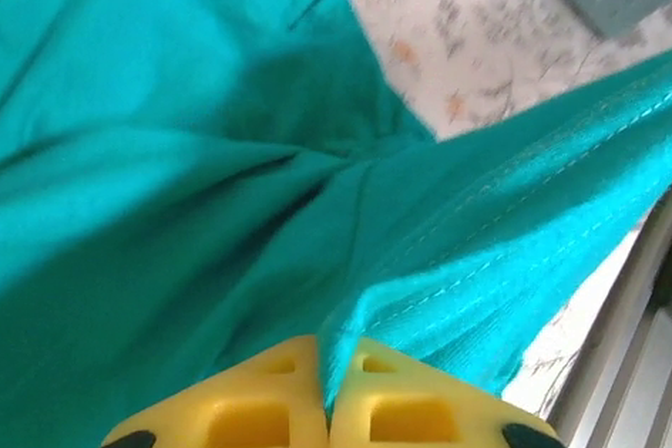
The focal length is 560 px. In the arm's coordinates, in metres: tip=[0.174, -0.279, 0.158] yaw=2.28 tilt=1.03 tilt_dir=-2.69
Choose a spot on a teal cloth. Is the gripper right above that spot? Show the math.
Teal cloth: pixel (145, 168)
Going straight down, the gripper lands at: (179, 430)
Error right in the picture ≈ -0.030 m
Error up in the picture ≈ 0.080 m
Picture right, in the arm's axes = (cos(yaw), sin(yaw)) = (cos(2.28), sin(2.28)) = (-0.651, 0.759)
Picture up, in the arm's axes = (-sin(yaw), cos(yaw)) = (-0.759, -0.651)
Move = error right × picture right + error up × picture up = -0.030 × (-0.651, 0.759) + 0.080 × (-0.759, -0.651) = (-0.041, -0.075) m
Target = tip + move = (0.174, -0.279) + (-0.041, -0.075) = (0.133, -0.354) m
Length of the move = √((-0.041)² + (-0.075)²) = 0.085 m
Lined up (within 0.02 m)? 0.085 ≥ 0.02, so no
